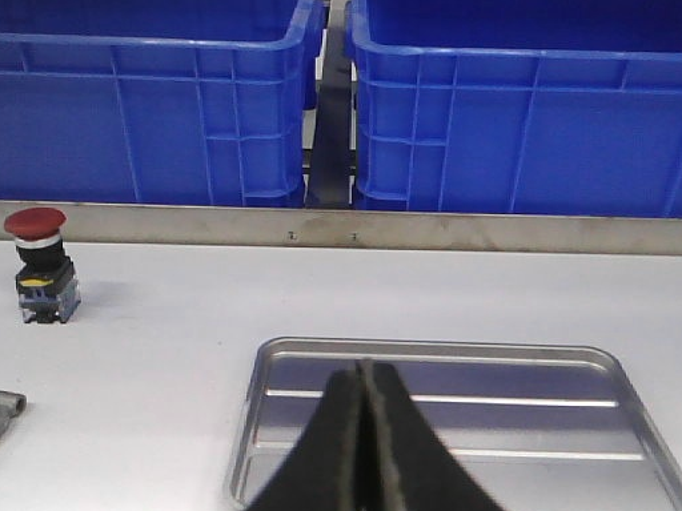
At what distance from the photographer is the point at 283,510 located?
0.240ft

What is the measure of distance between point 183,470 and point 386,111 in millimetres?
318

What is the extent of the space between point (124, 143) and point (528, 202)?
354mm

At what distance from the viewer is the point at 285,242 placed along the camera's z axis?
1.963 ft

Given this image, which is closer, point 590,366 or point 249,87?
point 590,366

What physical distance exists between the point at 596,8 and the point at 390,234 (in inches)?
16.54

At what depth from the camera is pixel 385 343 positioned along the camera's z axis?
0.450 metres

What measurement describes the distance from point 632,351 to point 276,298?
10.30 inches

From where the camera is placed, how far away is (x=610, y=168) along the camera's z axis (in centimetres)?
56.0

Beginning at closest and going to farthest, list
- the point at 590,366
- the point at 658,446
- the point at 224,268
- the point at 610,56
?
the point at 658,446
the point at 590,366
the point at 610,56
the point at 224,268

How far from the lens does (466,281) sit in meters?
0.543

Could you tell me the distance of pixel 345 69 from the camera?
2.889ft

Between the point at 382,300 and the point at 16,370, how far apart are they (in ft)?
0.846

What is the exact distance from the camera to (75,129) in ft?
1.809

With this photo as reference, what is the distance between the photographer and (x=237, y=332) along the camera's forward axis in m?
0.473

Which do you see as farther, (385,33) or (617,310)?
(385,33)

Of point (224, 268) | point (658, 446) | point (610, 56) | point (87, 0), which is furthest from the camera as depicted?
point (87, 0)

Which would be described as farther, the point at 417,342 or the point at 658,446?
the point at 417,342

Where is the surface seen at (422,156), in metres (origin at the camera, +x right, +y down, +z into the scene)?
(0.070, -0.085, 0.558)

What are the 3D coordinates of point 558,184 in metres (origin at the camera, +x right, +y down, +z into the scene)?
(0.190, -0.062, 0.570)

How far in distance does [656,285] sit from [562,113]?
16.1 centimetres

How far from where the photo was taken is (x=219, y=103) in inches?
20.96

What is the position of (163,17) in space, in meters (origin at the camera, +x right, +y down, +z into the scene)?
(-0.215, -0.287, 0.793)
